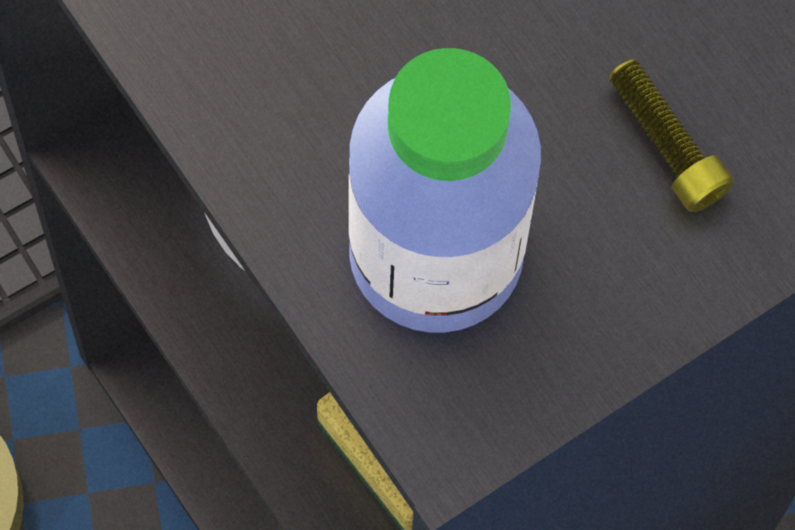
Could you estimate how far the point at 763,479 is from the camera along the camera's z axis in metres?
1.048

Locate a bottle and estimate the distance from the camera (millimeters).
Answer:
[441,192], 693 millimeters

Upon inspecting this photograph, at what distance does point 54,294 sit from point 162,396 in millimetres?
73

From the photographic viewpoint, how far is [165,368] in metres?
1.339

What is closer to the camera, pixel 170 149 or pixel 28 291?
pixel 170 149

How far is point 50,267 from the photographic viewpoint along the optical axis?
4.417 ft

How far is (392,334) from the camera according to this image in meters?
0.772

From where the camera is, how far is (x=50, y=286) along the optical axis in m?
1.346

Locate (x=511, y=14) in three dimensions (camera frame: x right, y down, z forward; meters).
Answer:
(0.033, -0.072, 0.805)

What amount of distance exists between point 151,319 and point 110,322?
0.824ft

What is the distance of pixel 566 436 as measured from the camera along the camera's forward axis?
76.2 centimetres

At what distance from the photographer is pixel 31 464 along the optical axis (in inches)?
52.41

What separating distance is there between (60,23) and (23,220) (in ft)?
1.189

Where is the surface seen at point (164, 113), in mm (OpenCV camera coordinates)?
(-66, -43, 792)

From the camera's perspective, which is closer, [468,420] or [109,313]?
[468,420]

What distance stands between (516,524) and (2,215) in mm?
593

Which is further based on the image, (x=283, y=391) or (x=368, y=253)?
(x=283, y=391)

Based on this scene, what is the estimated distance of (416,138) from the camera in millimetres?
679
